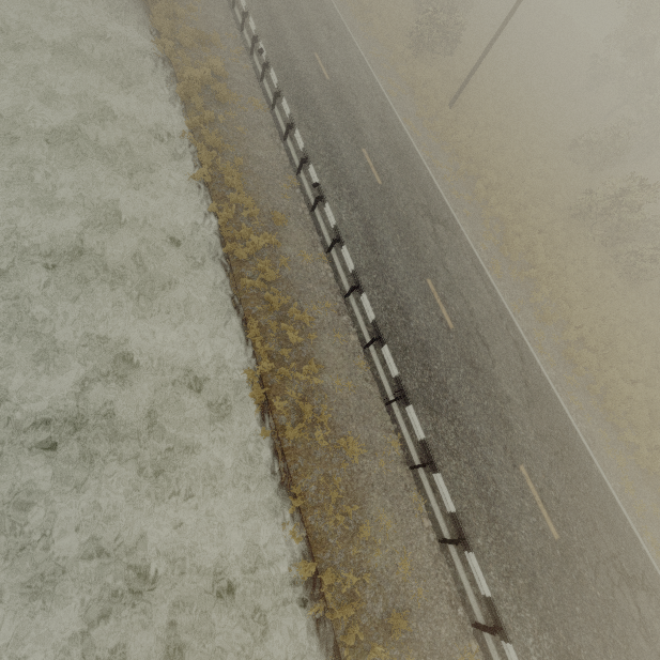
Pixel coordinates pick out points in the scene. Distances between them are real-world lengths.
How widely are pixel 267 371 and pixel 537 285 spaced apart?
45.4 ft

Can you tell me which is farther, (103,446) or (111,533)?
(103,446)

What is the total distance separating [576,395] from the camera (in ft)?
46.3

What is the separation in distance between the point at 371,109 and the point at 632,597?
74.0ft

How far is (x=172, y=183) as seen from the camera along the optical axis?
12.7m

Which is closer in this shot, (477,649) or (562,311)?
(477,649)

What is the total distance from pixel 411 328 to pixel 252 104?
12.3 m

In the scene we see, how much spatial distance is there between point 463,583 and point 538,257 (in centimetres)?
1477

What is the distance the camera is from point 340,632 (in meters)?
8.16

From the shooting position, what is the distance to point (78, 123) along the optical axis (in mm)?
12625

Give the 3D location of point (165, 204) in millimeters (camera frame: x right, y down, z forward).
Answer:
(-5880, -4467, 12232)

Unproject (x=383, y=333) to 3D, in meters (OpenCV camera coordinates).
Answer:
(1.88, 0.12, 12.01)

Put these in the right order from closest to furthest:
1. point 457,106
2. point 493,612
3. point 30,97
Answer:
point 493,612
point 30,97
point 457,106

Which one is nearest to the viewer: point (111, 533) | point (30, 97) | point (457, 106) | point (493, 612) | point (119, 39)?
point (111, 533)

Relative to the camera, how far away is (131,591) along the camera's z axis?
7613 mm

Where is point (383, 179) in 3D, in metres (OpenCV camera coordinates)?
(2.47, -6.95, 15.77)

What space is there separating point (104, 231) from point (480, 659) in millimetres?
16249

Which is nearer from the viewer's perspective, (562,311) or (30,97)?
(30,97)

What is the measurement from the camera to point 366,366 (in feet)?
37.4

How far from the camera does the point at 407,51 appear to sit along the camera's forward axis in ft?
74.1

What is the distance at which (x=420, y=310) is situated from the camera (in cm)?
1295

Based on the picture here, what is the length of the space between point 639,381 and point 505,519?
11286 mm

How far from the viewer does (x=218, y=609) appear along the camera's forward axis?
798 cm
